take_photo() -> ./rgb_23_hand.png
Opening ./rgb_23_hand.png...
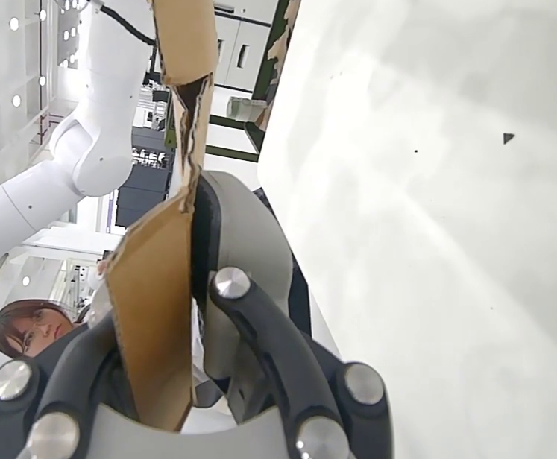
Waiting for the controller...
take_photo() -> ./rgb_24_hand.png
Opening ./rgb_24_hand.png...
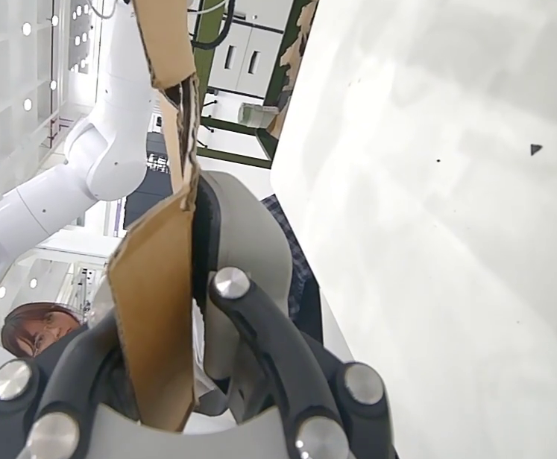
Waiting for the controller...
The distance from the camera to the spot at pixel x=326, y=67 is 21 in.
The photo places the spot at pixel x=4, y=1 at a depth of 177 in.
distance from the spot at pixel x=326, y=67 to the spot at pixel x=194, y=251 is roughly 20 in
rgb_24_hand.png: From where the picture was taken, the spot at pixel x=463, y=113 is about 12 in away.
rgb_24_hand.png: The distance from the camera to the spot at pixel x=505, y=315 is 10 in.
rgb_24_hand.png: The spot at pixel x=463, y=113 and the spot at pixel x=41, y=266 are 248 in apart.
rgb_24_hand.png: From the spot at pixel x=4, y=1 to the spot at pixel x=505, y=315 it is 283 in.
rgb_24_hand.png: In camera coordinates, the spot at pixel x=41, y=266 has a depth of 202 in.
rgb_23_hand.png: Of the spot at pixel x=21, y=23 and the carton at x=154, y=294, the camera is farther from the spot at pixel x=21, y=23.
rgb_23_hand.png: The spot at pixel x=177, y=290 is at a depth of 4 in.
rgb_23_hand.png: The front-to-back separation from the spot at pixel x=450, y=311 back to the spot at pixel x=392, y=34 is 3 in.
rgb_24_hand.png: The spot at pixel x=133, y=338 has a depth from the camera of 3 in.
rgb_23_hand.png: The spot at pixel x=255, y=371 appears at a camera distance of 3 in.
